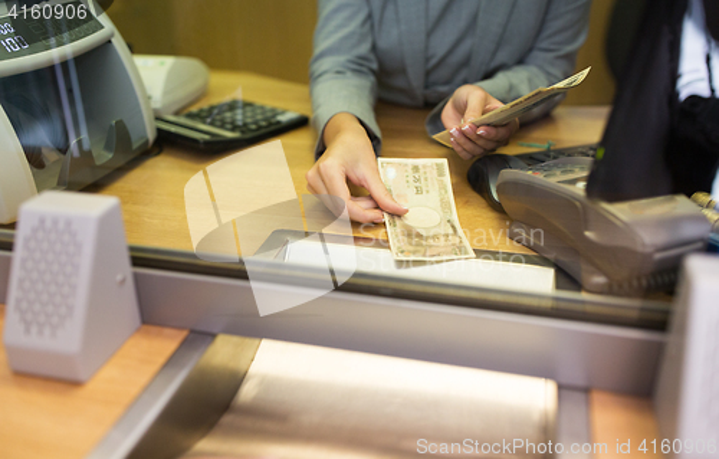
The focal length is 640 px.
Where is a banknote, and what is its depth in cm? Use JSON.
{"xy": [521, 105], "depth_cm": 55.1}
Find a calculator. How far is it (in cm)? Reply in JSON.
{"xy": [227, 125], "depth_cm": 73.4}
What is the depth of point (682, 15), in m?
0.41
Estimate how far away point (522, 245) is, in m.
0.51
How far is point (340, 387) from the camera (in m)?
0.53
